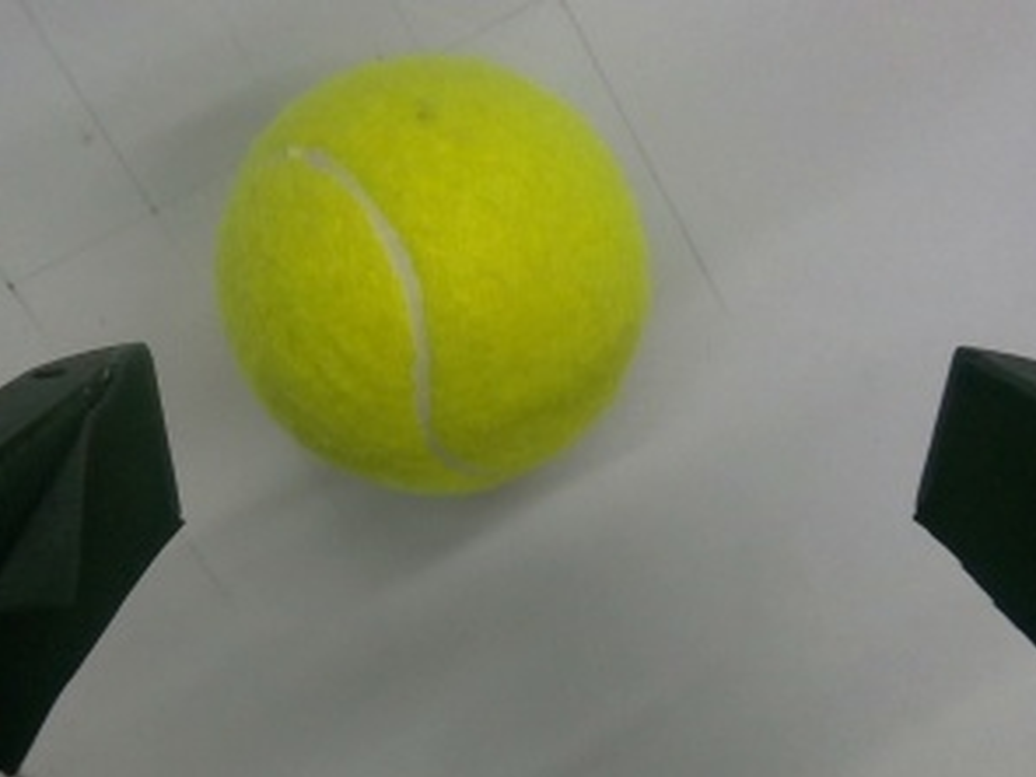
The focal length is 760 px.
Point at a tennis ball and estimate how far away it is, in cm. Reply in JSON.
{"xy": [432, 271], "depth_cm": 9.1}
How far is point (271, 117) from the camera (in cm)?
14.6
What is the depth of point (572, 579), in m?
0.166
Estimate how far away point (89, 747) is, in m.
0.153
